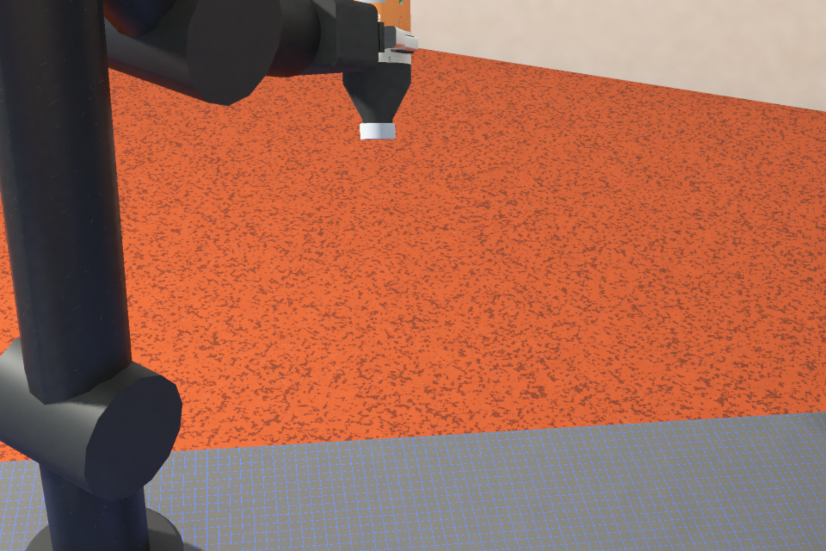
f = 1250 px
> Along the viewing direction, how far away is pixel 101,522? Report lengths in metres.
0.92
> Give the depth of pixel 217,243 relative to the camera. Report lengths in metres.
2.70
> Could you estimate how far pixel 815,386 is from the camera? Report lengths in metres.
2.34
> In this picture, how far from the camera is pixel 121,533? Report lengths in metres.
0.93
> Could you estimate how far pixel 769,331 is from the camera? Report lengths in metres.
2.49
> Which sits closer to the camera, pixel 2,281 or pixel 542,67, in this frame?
pixel 2,281
